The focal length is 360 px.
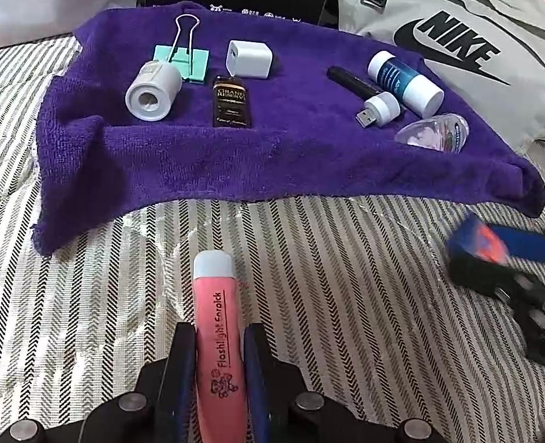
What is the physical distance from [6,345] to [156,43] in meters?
0.258

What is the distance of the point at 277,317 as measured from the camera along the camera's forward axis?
5.66 inches

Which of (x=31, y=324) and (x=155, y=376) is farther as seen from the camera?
(x=31, y=324)

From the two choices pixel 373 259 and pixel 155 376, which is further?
pixel 373 259

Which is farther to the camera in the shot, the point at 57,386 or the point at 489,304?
the point at 489,304

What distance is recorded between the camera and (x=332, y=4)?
412mm

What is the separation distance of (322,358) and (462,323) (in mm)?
89

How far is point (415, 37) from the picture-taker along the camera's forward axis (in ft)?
1.139

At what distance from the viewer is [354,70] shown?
33.5cm

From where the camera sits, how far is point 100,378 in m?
0.107

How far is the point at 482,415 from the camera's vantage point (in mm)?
133

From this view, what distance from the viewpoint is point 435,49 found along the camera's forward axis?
0.341 meters

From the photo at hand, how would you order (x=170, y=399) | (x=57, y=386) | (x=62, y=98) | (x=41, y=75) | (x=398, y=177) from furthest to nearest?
1. (x=41, y=75)
2. (x=398, y=177)
3. (x=62, y=98)
4. (x=57, y=386)
5. (x=170, y=399)

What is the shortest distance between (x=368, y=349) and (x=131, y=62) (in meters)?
0.248

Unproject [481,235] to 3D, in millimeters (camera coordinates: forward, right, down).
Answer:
(175, 118, 6)

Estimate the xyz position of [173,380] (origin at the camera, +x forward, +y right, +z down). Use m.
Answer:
(0.083, -0.025, 0.041)

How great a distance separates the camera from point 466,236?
17.4 cm

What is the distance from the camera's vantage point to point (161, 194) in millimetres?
164

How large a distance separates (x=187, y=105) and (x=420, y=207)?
0.166 m

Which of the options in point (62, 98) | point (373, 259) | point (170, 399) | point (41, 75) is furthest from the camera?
point (41, 75)

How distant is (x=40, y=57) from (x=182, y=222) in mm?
236

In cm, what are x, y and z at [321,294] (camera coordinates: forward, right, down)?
(15.7, 2.2, 3.3)

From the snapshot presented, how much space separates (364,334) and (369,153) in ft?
0.304
